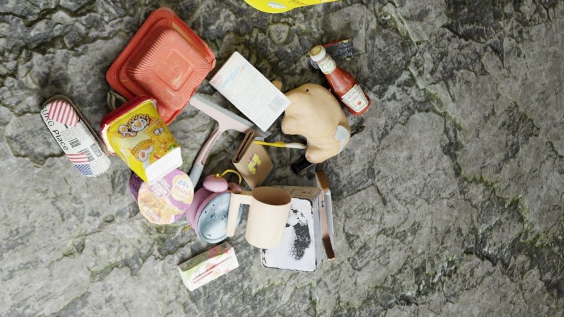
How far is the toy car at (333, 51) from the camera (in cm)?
131.6
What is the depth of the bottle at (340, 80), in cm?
130.9
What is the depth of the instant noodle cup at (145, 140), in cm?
106.0
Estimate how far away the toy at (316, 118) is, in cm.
129.2
